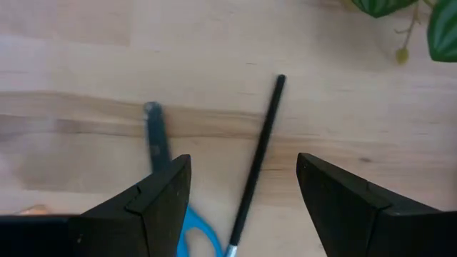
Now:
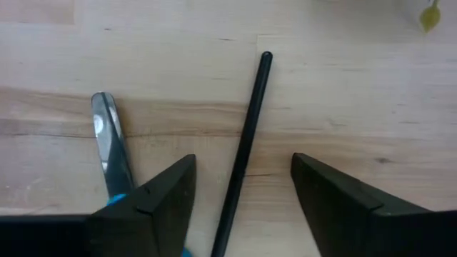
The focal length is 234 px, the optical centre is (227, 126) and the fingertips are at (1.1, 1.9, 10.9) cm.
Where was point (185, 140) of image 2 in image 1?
[214, 141]
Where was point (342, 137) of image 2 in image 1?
[335, 141]
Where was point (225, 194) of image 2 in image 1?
[245, 185]
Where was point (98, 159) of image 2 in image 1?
[144, 154]
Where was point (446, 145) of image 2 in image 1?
[413, 150]
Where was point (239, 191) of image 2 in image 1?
[255, 183]
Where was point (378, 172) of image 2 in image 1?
[362, 169]
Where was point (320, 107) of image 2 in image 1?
[319, 118]
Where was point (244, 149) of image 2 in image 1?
[261, 149]
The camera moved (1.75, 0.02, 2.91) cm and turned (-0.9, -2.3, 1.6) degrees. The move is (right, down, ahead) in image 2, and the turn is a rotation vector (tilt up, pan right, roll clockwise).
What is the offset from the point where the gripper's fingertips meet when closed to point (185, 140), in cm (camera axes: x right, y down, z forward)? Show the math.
Same point in image 1: (214, 141)
Lens distortion: small
With the camera's turn undone = (214, 141) rotated by (0.9, 2.3, -1.6) degrees = (224, 138)
Disparity in x = 224 - 185 = 39 px
Pixels from centre = 224 - 227 = -3 px
Depth = (focal length * move right - pixels from centre * move ahead) / disparity = (234 * 1.75 - (-3) * 2.91) / 39 = (409.5 - (-8.73)) / 39 = 418.23 / 39 = 10.7 cm
Right of the camera = (x - centre x) * depth / focal length = (185 - 227) * 10.7 / 234 = -1.9 cm
Down from the camera = (y - centre y) * depth / focal length = (140 - 126) * 10.7 / 234 = 0.6 cm
From the fingertips = (right, down, depth) - fingertips = (-1.9, 0.6, 10.7) - (1.1, 1.9, 10.9) = (-3.0, -1.3, -0.2) cm
Between the fingers? maybe
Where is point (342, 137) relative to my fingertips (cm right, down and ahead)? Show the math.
Same point in image 1: (335, 141)
Lens distortion: small
With the camera's turn undone = (335, 141) rotated by (0.9, 2.3, -1.6) degrees = (347, 134)
Disparity in x = 347 - 342 = 5 px, too small to triangulate
Depth ≈ 10.5 cm
Right of the camera = (x - centre x) * depth / focal length = (342 - 227) * 10.5 / 234 = 5.2 cm
Down from the camera = (y - centre y) * depth / focal length = (137 - 126) * 10.5 / 234 = 0.5 cm
From the fingertips = (right, down, depth) - fingertips = (5.2, 0.5, 10.5) - (1.1, 1.9, 10.9) = (4.1, -1.4, -0.4) cm
Between the fingers? maybe
